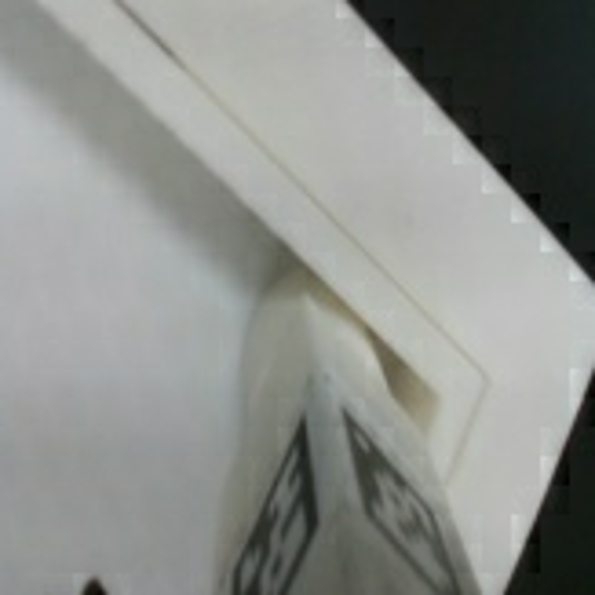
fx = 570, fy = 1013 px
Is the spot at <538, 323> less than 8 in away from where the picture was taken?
Yep.
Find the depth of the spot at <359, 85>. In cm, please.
Maybe 10.8 cm.
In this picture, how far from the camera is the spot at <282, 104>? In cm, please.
Estimated at 10.8 cm.
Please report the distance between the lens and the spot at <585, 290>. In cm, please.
Roughly 12.0 cm.
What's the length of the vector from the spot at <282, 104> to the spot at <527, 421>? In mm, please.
My estimate is 65 mm.
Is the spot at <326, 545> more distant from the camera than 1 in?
Yep.
